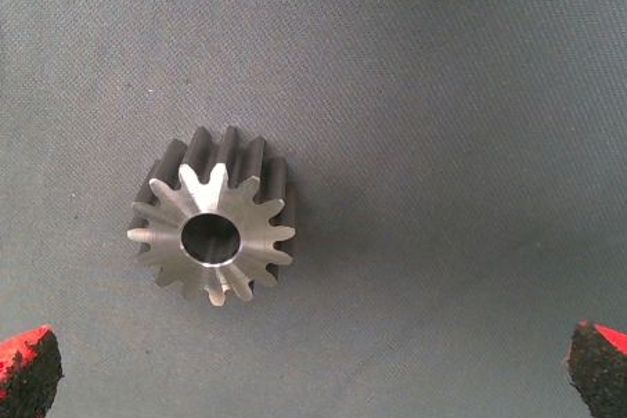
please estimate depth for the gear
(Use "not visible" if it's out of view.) From the viewpoint of this photo, the gear is 14.1 centimeters away.
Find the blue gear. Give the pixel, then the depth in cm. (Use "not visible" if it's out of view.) not visible
